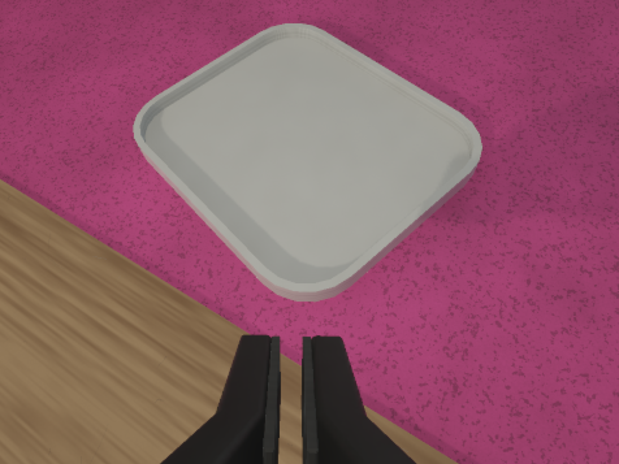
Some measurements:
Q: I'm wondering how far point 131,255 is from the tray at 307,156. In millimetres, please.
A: 100 millimeters
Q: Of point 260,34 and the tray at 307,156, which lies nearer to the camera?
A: the tray at 307,156
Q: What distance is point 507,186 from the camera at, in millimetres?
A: 217 millimeters
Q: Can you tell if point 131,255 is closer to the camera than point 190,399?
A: no
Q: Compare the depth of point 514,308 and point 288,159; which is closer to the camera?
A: point 514,308
